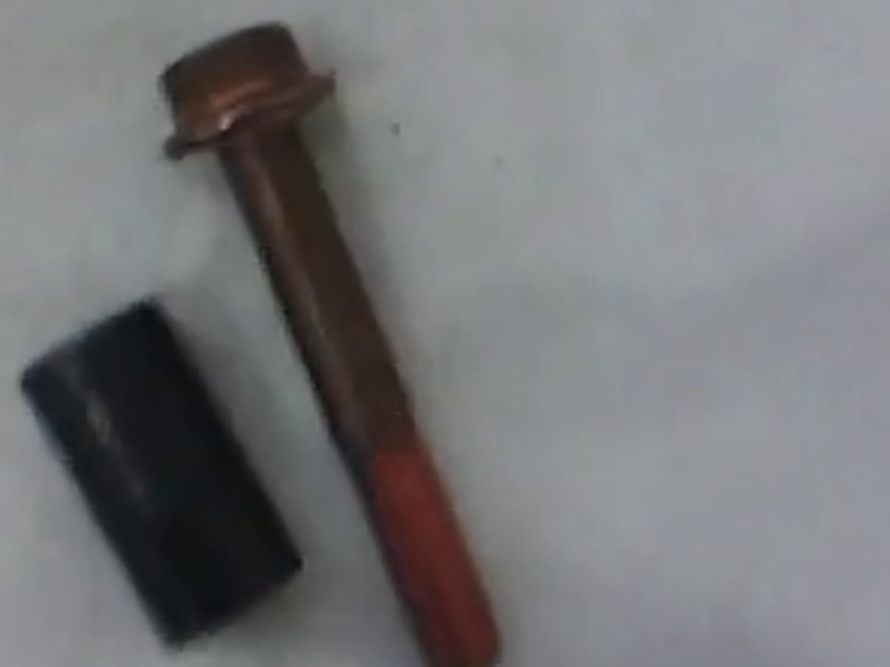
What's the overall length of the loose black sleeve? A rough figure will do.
Around 3 centimeters, longest side.
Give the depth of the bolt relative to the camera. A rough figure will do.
It's roughly 16 centimeters from the lens.
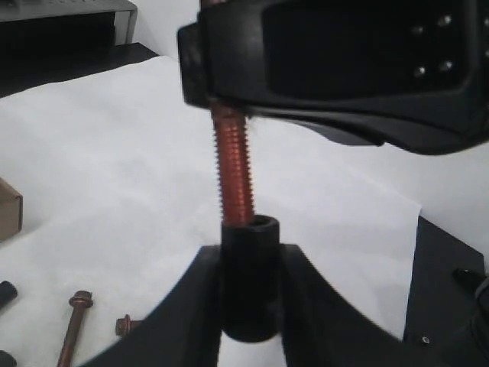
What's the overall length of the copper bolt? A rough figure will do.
Around 3 centimeters, longest side.
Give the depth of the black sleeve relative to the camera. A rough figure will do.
It's roughly 10 centimeters from the lens.
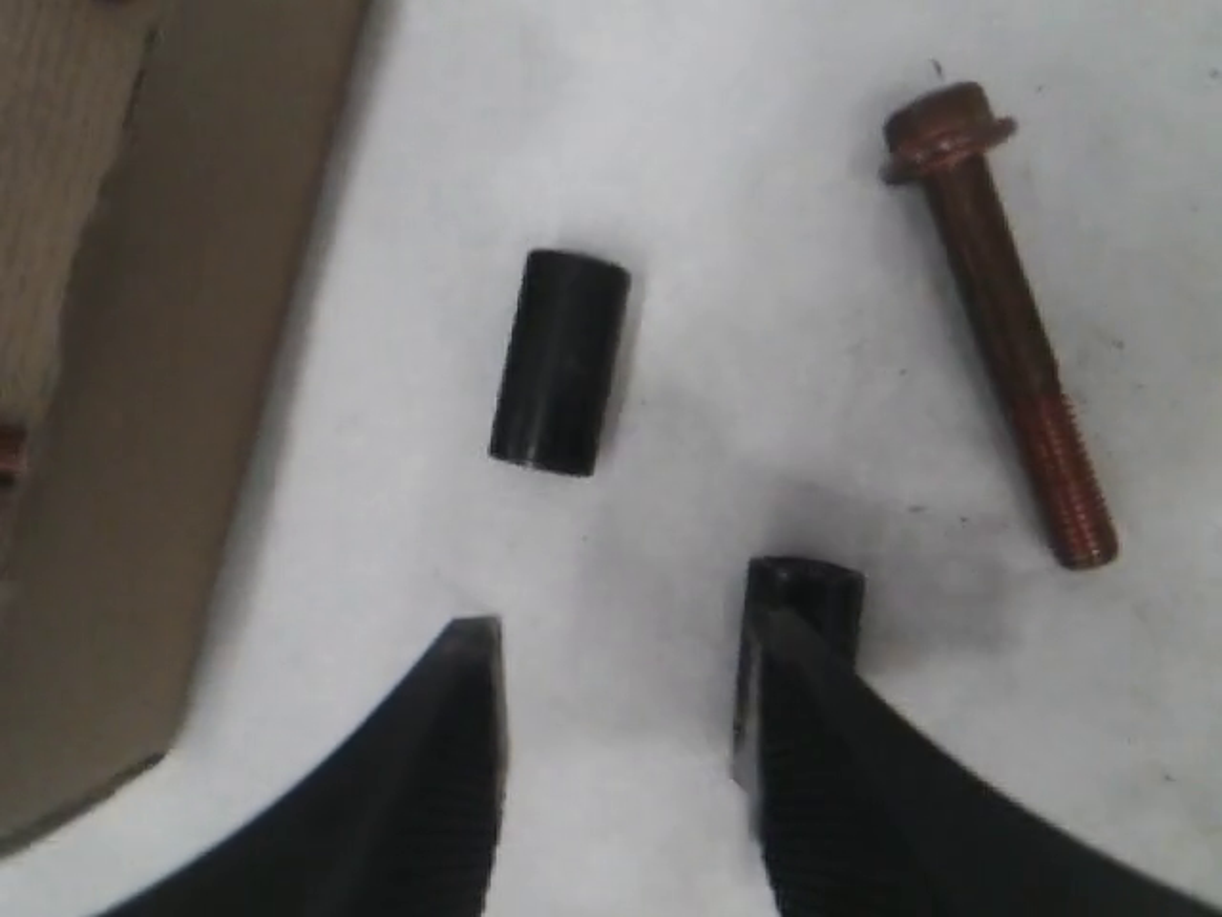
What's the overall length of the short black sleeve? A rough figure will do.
Around 3 centimeters, longest side.
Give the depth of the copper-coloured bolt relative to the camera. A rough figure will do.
It's roughly 14 centimeters from the lens.
